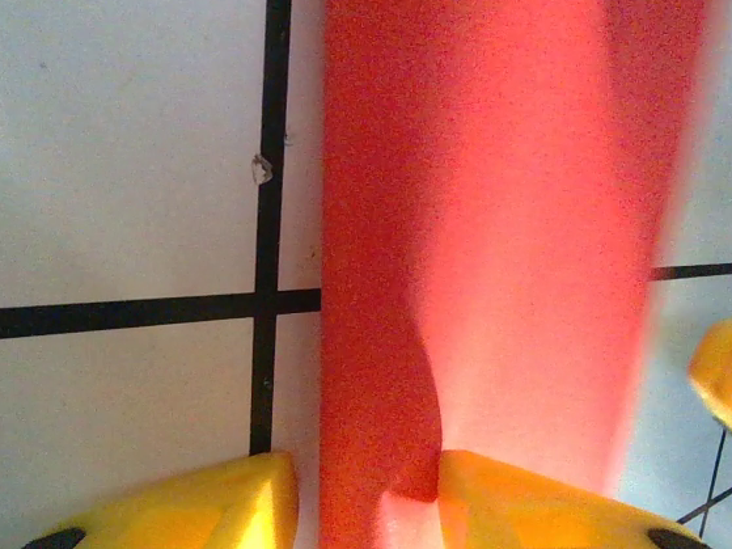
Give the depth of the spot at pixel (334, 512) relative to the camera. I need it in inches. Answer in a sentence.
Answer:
The spot at pixel (334, 512) has a depth from the camera of 3.7 inches.
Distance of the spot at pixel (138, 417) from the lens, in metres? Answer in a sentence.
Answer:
The spot at pixel (138, 417) appears at a camera distance of 0.075 metres.
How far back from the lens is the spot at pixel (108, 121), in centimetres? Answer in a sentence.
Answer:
Looking through the camera, the spot at pixel (108, 121) is about 6.5 centimetres away.
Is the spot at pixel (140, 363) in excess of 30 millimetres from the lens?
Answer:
Yes
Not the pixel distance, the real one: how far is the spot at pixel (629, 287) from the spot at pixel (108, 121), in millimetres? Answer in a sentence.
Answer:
The 3D distance between the spot at pixel (629, 287) and the spot at pixel (108, 121) comes to 132 millimetres.
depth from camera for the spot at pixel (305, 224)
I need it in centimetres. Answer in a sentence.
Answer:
Measured from the camera, the spot at pixel (305, 224) is 8.4 centimetres away.
